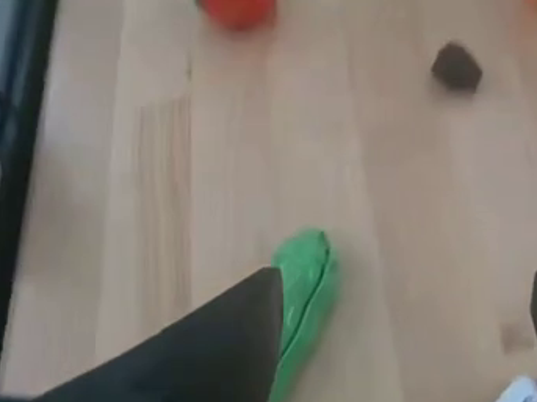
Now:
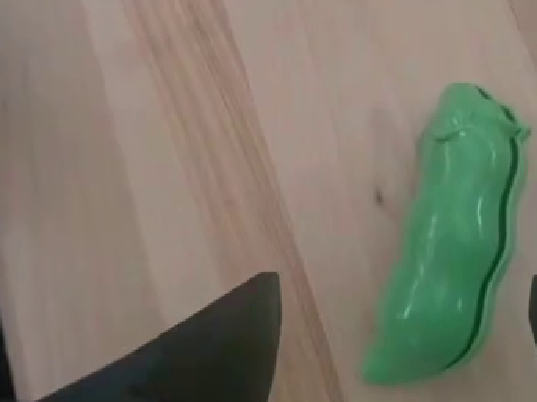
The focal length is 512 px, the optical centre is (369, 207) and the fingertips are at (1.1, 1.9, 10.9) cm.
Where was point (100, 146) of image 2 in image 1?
[94, 240]
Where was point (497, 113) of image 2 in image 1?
[318, 247]
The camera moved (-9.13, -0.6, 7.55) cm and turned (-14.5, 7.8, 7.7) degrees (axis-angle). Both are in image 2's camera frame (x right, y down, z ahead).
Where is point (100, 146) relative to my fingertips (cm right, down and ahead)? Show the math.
Match in image 1: (94, 240)
Lens distortion: small
Without the rotation = (94, 240) rotated by (14.5, -7.8, -7.7) degrees = (-7, 152)
Disparity in x = -7 − 100 = -107 px
Pixels from centre = -7 − 369 = -376 px
Depth = (focal length × move right − pixels from centre × move ahead) ÷ disparity = (512 × (-9.13) − (-376) × 7.55) ÷ (-107) = (-4674.56 − (-2838.8)) ÷ (-107) = -1835.76 ÷ (-107) = 17.2 cm
Right of the camera = (x − centre x) × depth ÷ focal length = (100 − 369) × 17.2 ÷ 512 = -9.0 cm
Down from the camera = (y − centre y) × depth ÷ focal length = (146 − 207) × 17.2 ÷ 512 = -2.0 cm
From the fingertips = (right, down, depth) − fingertips = (-9.0, -2.0, 17.2) − (1.1, 1.9, 10.9) = (-10.1, -3.9, 6.3) cm
Between the fingers? no
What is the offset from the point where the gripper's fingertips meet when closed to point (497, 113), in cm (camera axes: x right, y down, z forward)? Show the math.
Match in image 1: (318, 247)
Lens distortion: small
Without the rotation = (318, 247) rotated by (14.5, -7.8, -7.7) degrees = (242, 128)
Disparity in x = 242 − 497 = -255 px
Pixels from centre = 242 − 369 = -127 px
Depth = (focal length × move right − pixels from centre × move ahead) ÷ disparity = (512 × (-9.13) − (-127) × 7.55) ÷ (-255) = (-4674.56 − (-958.85)) ÷ (-255) = -3715.71 ÷ (-255) = 14.6 cm
Right of the camera = (x − centre x) × depth ÷ focal length = (497 − 369) × 14.6 ÷ 512 = 3.6 cm
Down from the camera = (y − centre y) × depth ÷ focal length = (113 − 207) × 14.6 ÷ 512 = -2.7 cm
From the fingertips = (right, down, depth) − fingertips = (3.6, -2.7, 14.6) − (1.1, 1.9, 10.9) = (2.5, -4.6, 3.7) cm
Between the fingers? no
